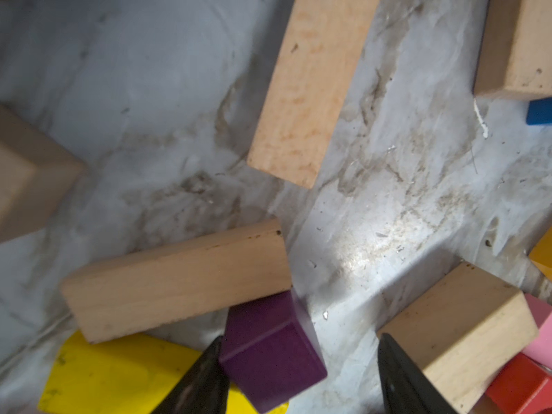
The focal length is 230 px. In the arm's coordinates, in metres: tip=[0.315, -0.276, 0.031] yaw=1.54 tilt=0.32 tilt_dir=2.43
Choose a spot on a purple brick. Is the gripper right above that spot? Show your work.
Purple brick: pixel (272, 352)
Spot straight below the gripper: (306, 345)
Error right in the picture ≈ -0.014 m
Error up in the picture ≈ 0.013 m, ignoring height (the point only appears below the landing spot because of the viewpoint)
Picture right, in the arm's axes = (cos(yaw), sin(yaw)) = (cos(1.54), sin(1.54)) = (0.031, 1.000)
Picture up, in the arm's axes = (-sin(yaw), cos(yaw)) = (-1.000, 0.031)
Move = error right · picture right + error up · picture up = -0.014 · (0.031, 1.000) + 0.013 · (-1.000, 0.031) = (-0.013, -0.014) m
New position = tip + move = (0.315, -0.276) + (-0.013, -0.014) = (0.302, -0.290) m
Distance to move = √((-0.013)² + (-0.014)²) = 0.019 m
Lined up (within 0.02 m)? 0.019 < 0.02, so yes
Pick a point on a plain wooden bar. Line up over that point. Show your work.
Plain wooden bar: pixel (178, 280)
Spot straight below the gripper: (306, 345)
Error right in the picture ≈ -0.044 m
Error up in the picture ≈ 0.033 m
Picture right, in the arm's axes = (cos(yaw), sin(yaw)) = (cos(1.54), sin(1.54)) = (0.031, 1.000)
Picture up, in the arm's axes = (-sin(yaw), cos(yaw)) = (-1.000, 0.031)
Move = error right · picture right + error up · picture up = -0.044 · (0.031, 1.000) + 0.033 · (-1.000, 0.031) = (-0.034, -0.043) m
New position = tip + move = (0.315, -0.276) + (-0.034, -0.043) = (0.281, -0.319) m
Distance to move = √((-0.034)² + (-0.043)²) = 0.055 m
Lined up before the move (within 0.02 m)? 0.055 ≥ 0.02, so no
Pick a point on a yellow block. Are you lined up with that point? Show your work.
Yellow block: pixel (122, 373)
Spot straight below the gripper: (306, 345)
Error right in the picture ≈ -0.068 m
Error up in the picture ≈ -0.001 m
Picture right, in the arm's axes = (cos(yaw), sin(yaw)) = (cos(1.54), sin(1.54)) = (0.031, 1.000)
Picture up, in the arm's axes = (-sin(yaw), cos(yaw)) = (-1.000, 0.031)
Move = error right · picture right + error up · picture up = -0.068 · (0.031, 1.000) + (-0.001) · (-1.000, 0.031) = (-0.001, -0.068) m
New position = tip + move = (0.315, -0.276) + (-0.001, -0.068) = (0.314, -0.344) m
Distance to move = √((-0.001)² + (-0.068)²) = 0.068 m
Lined up (within 0.02 m)? 0.068 ≥ 0.02, so no
